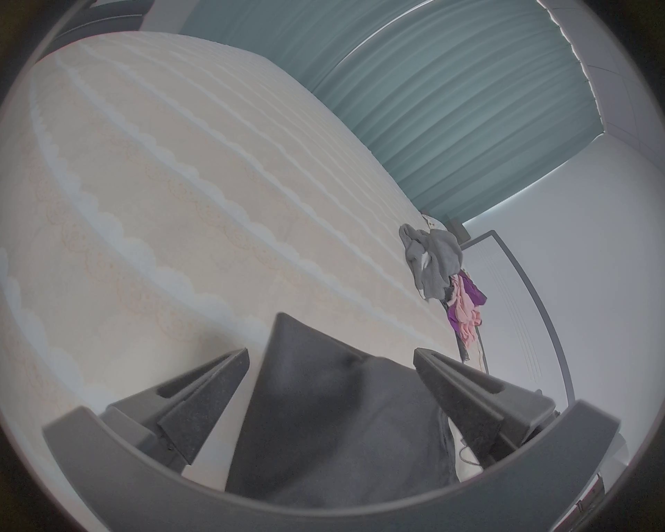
Compare pixel (428, 167) with pixel (259, 301): which one is closer to the camera?
a) pixel (428, 167)
b) pixel (259, 301)
b)
What depth would a depth sensor at the camera report for pixel (293, 136)?
a) 14.5cm
b) 27.9cm
b)
Say the depth of pixel (413, 221).
a) 209.1cm
b) 124.7cm
c) 350.7cm
d) 74.4cm
d)
Say the depth of pixel (185, 176).
a) 5.0cm
b) 1.1cm
c) 11.0cm
d) 2.3cm
c)
Give the depth of pixel (255, 111) relative to the camera.
a) 12.8cm
b) 41.1cm
c) 22.9cm
c)
Give me the depth of pixel (409, 248).
a) 136.4cm
b) 42.0cm
c) 75.7cm
d) 23.3cm
b)
